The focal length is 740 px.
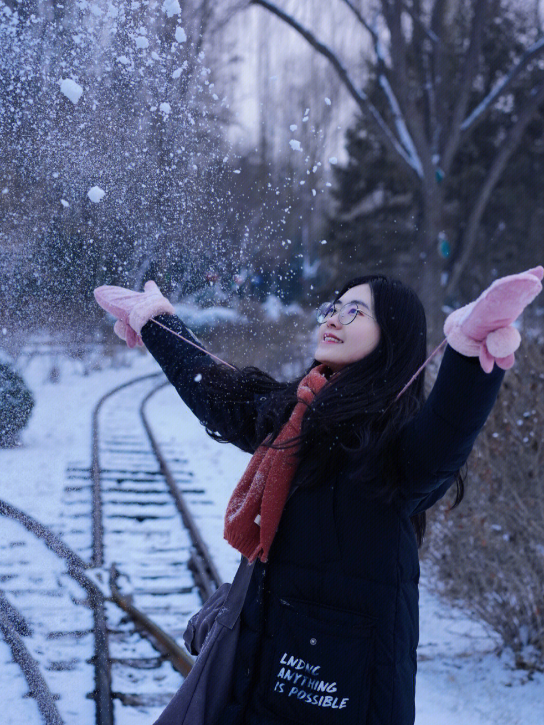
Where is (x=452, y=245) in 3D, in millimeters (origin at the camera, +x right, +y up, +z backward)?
(3868, 2500, -15691)

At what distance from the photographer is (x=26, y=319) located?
3518 millimetres

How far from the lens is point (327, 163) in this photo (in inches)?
124

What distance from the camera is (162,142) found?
118 inches

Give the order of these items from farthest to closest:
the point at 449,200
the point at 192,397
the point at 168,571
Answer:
the point at 449,200 > the point at 168,571 > the point at 192,397

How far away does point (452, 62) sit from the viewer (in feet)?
50.3

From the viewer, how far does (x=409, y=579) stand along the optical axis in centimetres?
165

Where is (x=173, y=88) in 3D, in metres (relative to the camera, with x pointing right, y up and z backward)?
(-0.40, 1.10, -2.96)

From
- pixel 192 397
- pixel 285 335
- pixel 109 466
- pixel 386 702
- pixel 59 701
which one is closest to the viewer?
pixel 386 702

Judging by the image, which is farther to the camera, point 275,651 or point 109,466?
point 109,466

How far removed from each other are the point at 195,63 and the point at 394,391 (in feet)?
6.45

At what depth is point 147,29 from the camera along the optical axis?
284 centimetres

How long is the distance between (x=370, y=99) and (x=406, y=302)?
43.2 ft

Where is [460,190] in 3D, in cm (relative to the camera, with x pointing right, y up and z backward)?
(503, 458, -1956)

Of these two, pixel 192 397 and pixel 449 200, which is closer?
pixel 192 397

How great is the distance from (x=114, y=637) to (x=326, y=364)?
113 inches

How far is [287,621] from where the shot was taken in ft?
5.35

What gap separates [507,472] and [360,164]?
14.9 metres

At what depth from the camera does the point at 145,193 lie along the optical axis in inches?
118

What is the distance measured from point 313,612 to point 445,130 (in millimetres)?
12222

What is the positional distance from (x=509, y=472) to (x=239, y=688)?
3.13 m

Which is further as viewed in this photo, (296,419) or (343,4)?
(343,4)

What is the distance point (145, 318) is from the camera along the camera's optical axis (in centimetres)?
207
